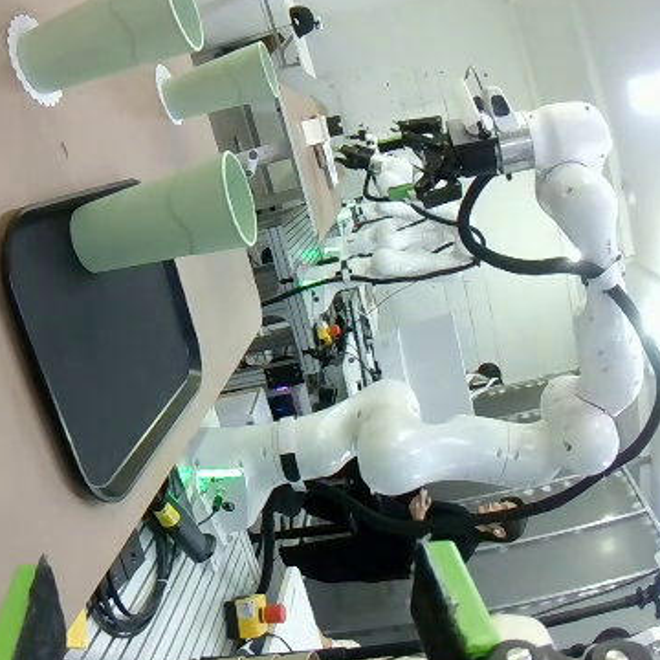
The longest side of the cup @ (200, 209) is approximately 17 centimeters.
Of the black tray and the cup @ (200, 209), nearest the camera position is the cup.
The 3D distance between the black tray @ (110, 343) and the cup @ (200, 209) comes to 17 centimeters.
